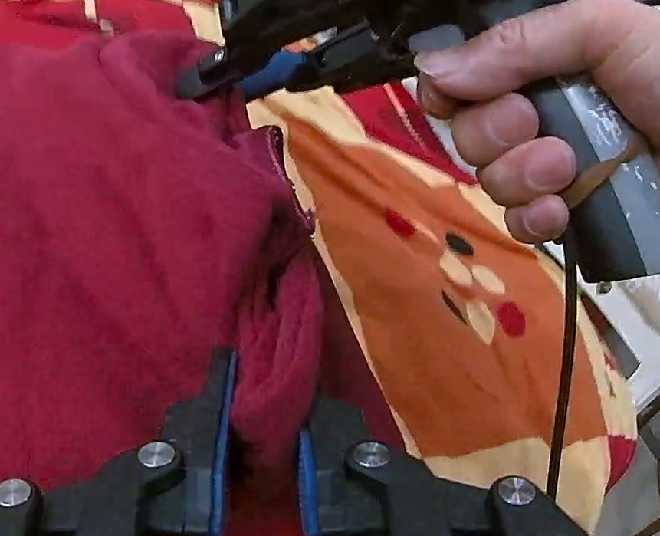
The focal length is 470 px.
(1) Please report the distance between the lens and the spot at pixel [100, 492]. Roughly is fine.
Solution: 6 cm.
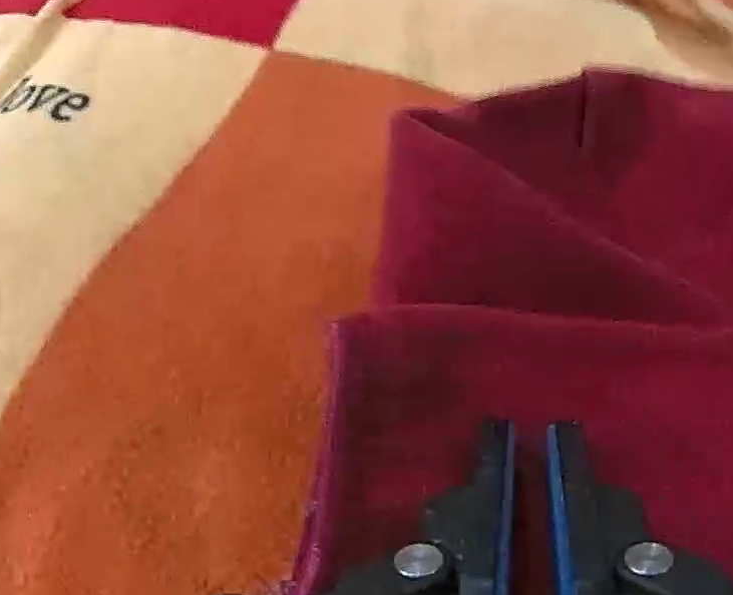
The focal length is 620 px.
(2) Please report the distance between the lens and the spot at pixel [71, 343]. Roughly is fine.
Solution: 14 cm.
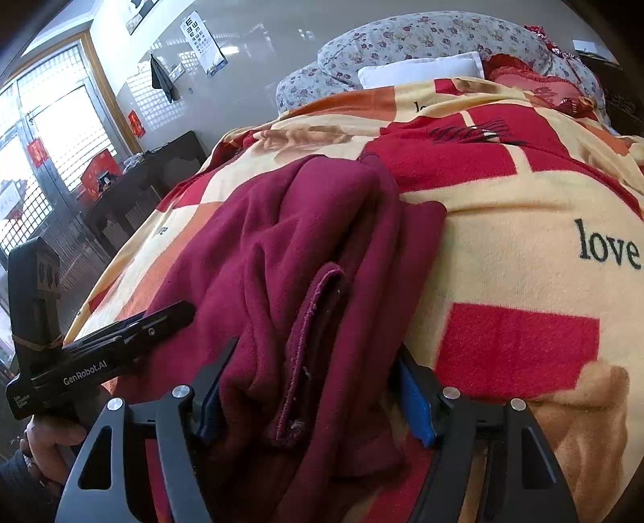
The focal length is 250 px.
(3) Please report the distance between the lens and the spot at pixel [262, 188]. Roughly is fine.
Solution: 17 cm.
